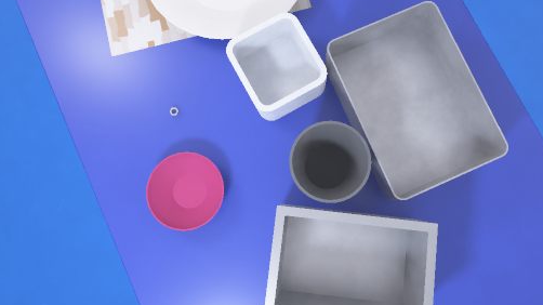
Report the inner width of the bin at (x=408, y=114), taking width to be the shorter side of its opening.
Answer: Approximately 13.3 centimetres.
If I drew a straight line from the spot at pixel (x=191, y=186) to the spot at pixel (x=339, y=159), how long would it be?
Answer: Approximately 18.1 centimetres.
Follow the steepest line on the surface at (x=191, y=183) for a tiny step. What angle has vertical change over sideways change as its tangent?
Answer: Approximately 0 deg.
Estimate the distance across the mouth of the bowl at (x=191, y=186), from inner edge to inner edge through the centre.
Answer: Approximately 8.7 centimetres.
